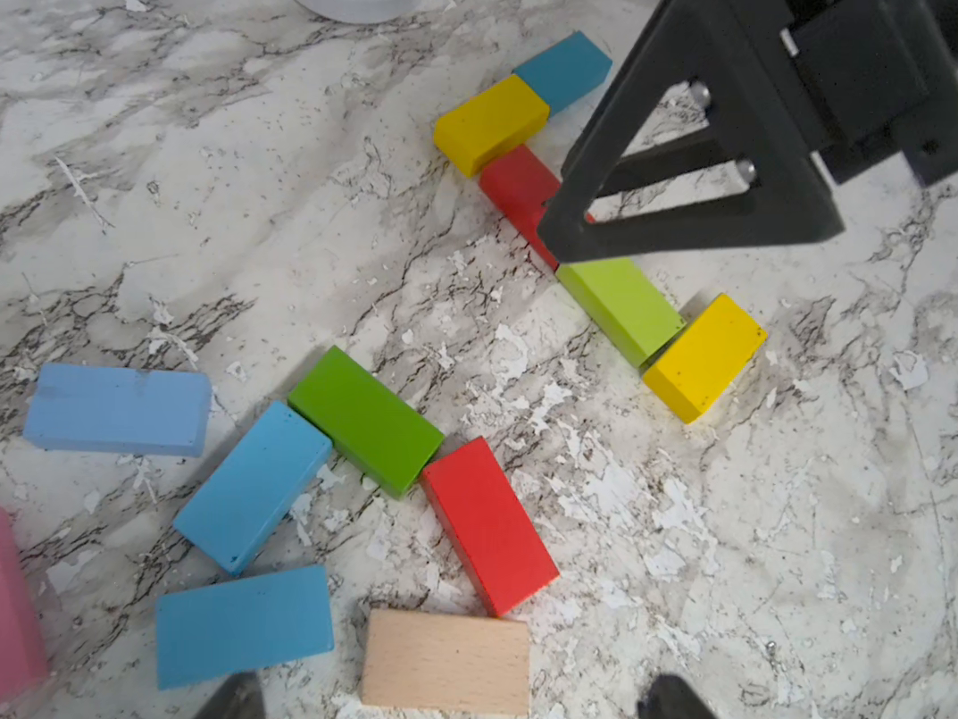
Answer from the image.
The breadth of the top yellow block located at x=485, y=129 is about 3.4 cm.
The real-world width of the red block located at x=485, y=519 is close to 3.1 cm.
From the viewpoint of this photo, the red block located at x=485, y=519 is 23.6 cm away.
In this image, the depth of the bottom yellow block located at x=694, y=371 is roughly 28.0 cm.
